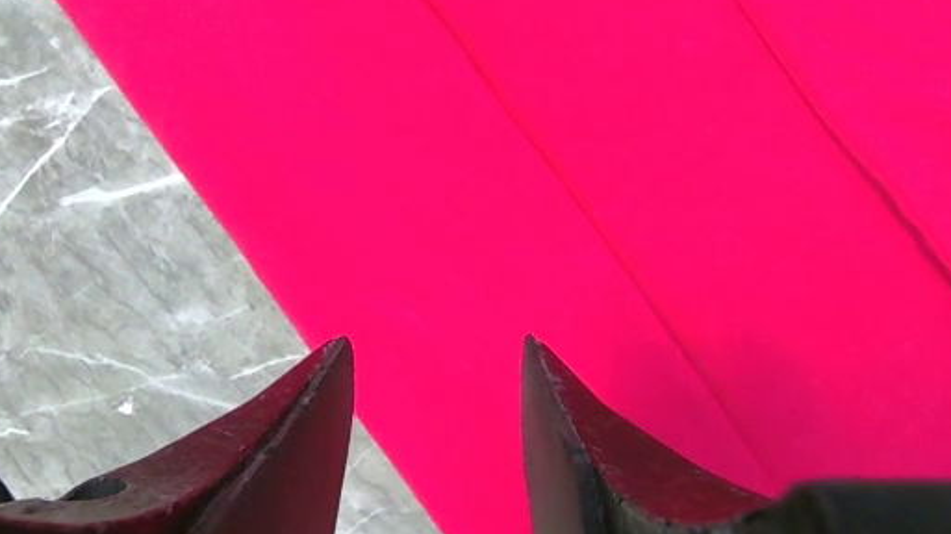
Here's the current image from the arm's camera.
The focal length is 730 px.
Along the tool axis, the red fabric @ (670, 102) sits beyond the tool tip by 101 millimeters.
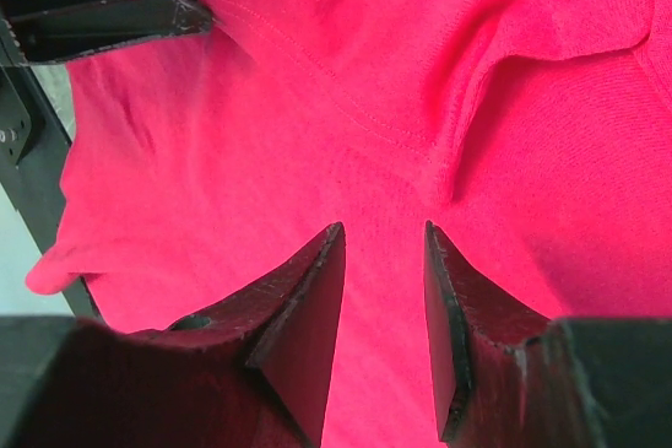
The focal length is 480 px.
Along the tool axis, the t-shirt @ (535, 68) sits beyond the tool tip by 58 millimeters.
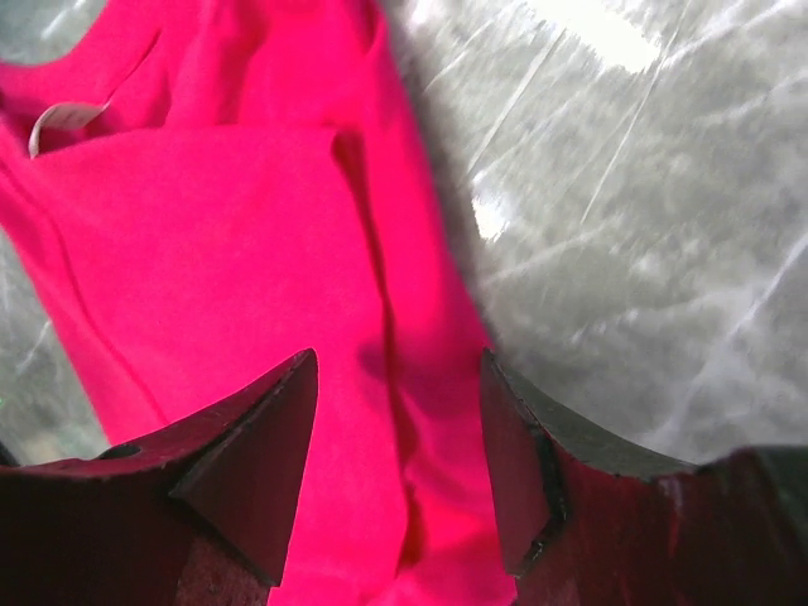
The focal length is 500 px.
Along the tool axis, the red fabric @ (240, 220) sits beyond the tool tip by 52 millimeters.
